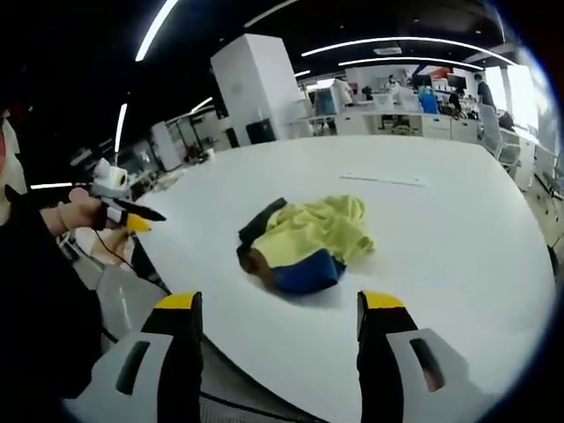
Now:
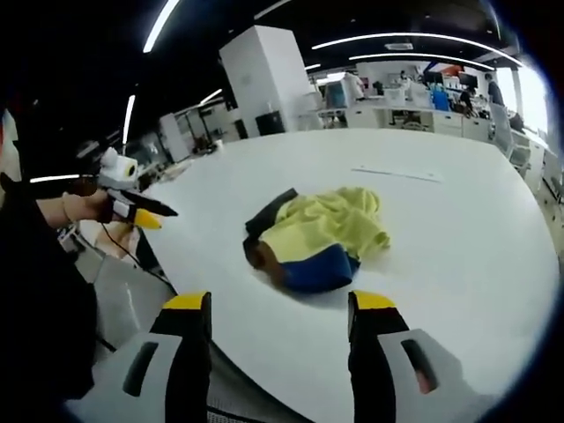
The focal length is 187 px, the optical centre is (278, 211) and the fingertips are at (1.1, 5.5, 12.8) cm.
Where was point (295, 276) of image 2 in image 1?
[285, 279]
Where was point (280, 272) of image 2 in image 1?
[272, 276]
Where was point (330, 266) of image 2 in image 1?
[317, 269]
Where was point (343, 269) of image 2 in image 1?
[329, 272]
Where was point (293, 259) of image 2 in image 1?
[284, 264]
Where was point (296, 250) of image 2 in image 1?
[286, 256]
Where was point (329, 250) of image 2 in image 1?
[316, 255]
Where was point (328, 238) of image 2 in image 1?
[315, 244]
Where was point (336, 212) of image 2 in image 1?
[323, 220]
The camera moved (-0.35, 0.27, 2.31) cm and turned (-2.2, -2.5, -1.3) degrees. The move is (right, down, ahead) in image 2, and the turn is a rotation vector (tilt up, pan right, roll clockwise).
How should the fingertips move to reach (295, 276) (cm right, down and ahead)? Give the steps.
Match in image 1: (285, 279)
Lens distortion: small
With the camera's turn undone = (285, 279) rotated by (2.2, 2.5, 1.3) degrees = (292, 271)
Shift in y = 271 - 276 = -5 px, too small to triangulate
Estimated depth ~ 26.3 cm
Right of the camera ~ 2.5 cm
Down from the camera ~ 9.5 cm
Offset = (right, down, depth) - fingertips = (2.5, 9.5, 26.3) - (1.1, 5.5, 12.8) = (1.4, 4.0, 13.5) cm
Between the fingers? no
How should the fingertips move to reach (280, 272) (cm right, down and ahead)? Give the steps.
Match in image 1: (272, 276)
Lens distortion: small
With the camera's turn undone = (272, 276) rotated by (2.2, 2.5, 1.3) degrees = (279, 268)
Shift in y = 268 - 272 = -4 px, too small to triangulate
Estimated depth ~ 28.5 cm
Right of the camera ~ 0.4 cm
Down from the camera ~ 9.6 cm
Offset = (right, down, depth) - fingertips = (0.4, 9.6, 28.5) - (1.1, 5.5, 12.8) = (-0.7, 4.1, 15.7) cm
Between the fingers? no
